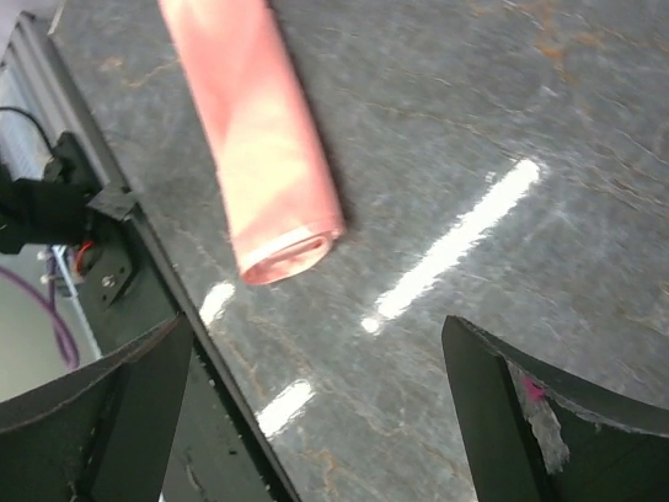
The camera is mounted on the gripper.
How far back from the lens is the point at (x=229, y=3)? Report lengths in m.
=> 0.354 m or so.
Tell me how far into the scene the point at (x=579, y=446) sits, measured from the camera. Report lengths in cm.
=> It's 7.3 cm away.
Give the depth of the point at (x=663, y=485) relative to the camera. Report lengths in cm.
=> The camera is 5.6 cm from the point at (x=663, y=485).
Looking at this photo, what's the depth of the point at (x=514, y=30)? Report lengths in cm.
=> Maybe 25.6 cm.
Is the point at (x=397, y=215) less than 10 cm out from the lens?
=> No.
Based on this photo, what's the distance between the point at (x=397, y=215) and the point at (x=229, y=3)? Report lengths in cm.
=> My estimate is 20.8 cm.
